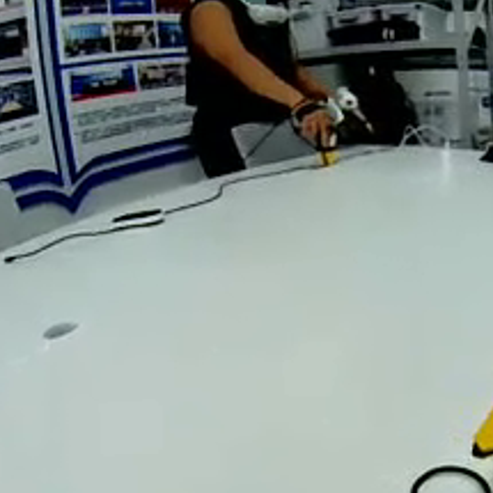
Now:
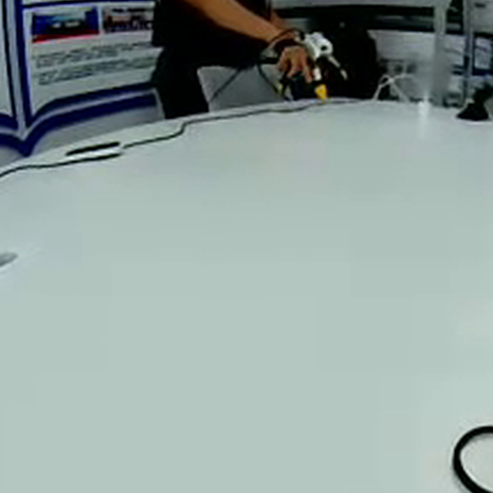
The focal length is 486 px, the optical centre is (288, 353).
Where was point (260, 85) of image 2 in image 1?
[293, 140]
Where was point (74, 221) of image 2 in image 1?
[123, 292]
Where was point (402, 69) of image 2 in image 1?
[429, 113]
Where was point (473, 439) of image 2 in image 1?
[429, 477]
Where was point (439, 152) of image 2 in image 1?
[449, 208]
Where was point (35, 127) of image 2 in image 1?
[80, 183]
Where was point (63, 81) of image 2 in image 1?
[104, 138]
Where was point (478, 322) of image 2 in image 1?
[456, 378]
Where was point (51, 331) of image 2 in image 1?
[109, 394]
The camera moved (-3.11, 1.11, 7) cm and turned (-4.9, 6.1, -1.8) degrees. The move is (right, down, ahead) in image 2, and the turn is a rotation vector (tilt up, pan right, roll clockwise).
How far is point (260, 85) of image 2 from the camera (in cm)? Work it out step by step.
In image 1: (293, 140)
Lens distortion: too large to triangulate
Depth by eye ≈ 142.9 cm
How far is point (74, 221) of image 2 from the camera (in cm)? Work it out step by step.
In image 1: (123, 292)
Lens distortion: too large to triangulate
Depth by eye ≈ 47.4 cm
